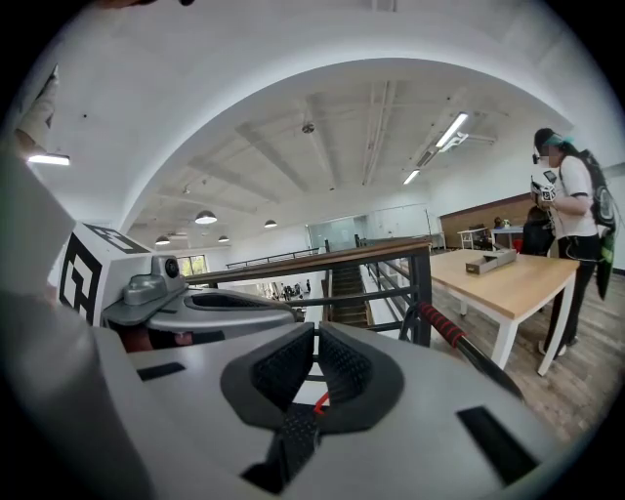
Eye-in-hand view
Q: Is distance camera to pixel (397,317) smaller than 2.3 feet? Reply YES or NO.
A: NO
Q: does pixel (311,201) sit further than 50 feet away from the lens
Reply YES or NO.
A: NO
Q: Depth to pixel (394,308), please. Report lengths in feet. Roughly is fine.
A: Around 5 feet
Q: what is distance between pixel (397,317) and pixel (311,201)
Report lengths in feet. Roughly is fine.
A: Around 19 feet
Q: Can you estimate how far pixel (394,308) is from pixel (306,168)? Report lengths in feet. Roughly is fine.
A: Around 15 feet
